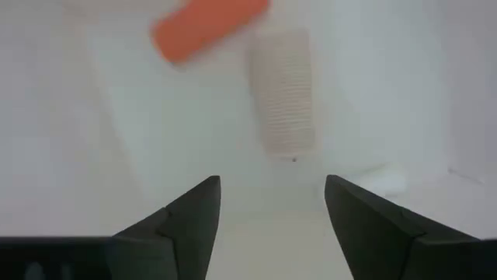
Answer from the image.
If this photo were turned upside down, would the beige gauze roll show up to the left or right of the white tube?
Answer: right
In the picture, if the beige gauze roll slid a little to the left, would the sideways gap between the beige gauze roll and the white tube widen?
Answer: yes
